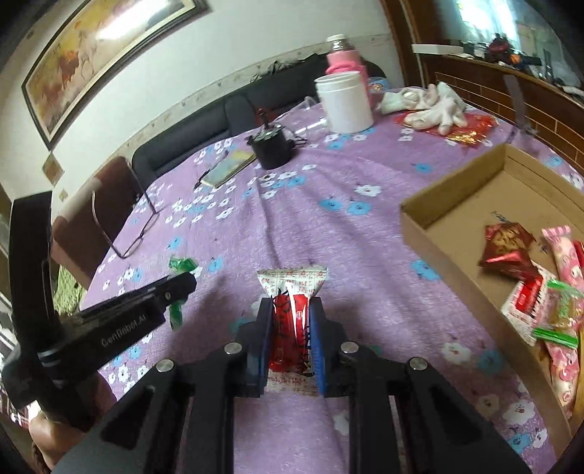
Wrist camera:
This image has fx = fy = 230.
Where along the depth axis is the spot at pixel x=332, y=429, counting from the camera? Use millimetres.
approx. 99mm
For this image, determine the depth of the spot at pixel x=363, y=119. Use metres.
approx. 0.339m
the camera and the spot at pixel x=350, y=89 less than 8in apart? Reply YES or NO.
NO
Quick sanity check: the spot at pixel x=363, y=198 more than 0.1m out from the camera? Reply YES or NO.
YES
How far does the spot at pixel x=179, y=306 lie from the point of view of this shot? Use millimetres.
approx. 162mm
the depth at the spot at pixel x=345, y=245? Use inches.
approx. 7.7in
